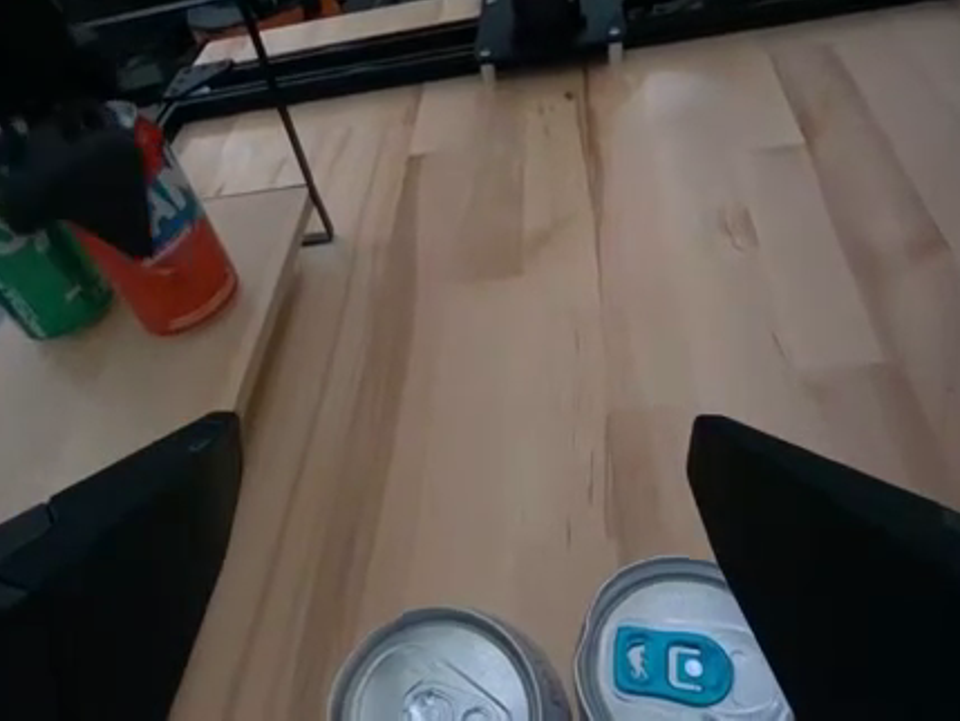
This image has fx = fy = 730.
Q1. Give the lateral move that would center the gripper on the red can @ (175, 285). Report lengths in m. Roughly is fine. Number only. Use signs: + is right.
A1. -0.13

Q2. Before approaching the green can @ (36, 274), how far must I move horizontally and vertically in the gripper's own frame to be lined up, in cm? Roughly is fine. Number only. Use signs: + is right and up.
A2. -22, -6

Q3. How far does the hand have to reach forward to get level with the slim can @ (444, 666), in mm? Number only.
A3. 49

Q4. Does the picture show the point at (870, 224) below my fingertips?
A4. no

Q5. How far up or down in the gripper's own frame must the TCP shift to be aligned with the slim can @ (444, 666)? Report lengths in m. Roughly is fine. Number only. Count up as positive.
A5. -0.09

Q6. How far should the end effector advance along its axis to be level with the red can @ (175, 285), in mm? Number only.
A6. 273

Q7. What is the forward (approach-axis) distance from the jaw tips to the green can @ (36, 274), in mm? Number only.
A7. 293

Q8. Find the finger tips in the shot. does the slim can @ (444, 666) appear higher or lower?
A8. lower

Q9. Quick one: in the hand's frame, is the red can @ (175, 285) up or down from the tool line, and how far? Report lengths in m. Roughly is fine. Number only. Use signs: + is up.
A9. -0.06

